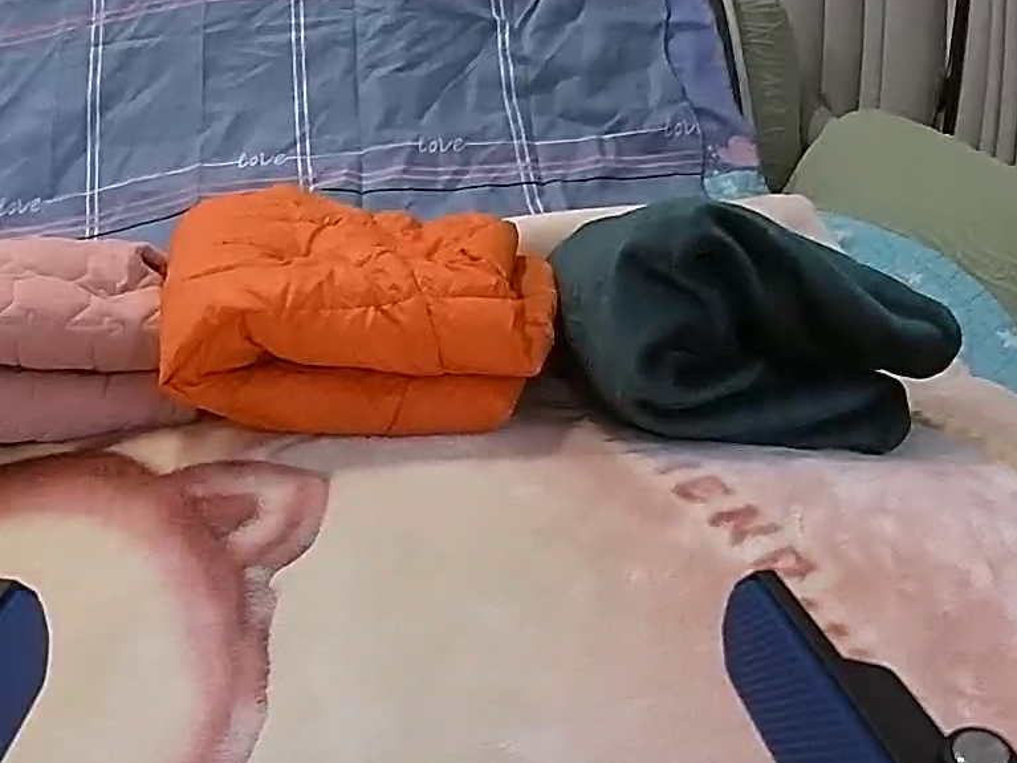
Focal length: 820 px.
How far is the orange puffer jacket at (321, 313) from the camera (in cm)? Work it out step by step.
Real span ≈ 23.6 cm
Edge pixels: (161, 289), (550, 349)
Span in pixels = √((550 − 161)² + (349 − 289)²) = 394 px
Distance = focal length × real span / span in pixels = 820 × 23.6 / 394 = 49.1 cm
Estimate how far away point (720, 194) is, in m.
1.079
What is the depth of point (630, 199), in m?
1.092
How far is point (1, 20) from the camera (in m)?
1.115
